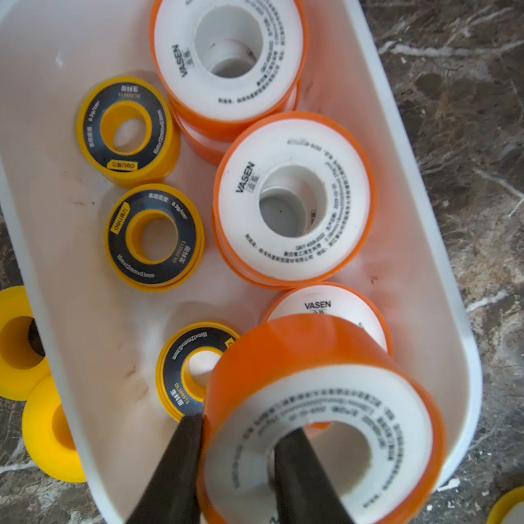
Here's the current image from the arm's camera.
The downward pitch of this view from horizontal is 86 deg.
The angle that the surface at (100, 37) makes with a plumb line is 12 deg.
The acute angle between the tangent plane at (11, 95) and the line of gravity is 14 deg.
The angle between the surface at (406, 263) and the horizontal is 82 deg.
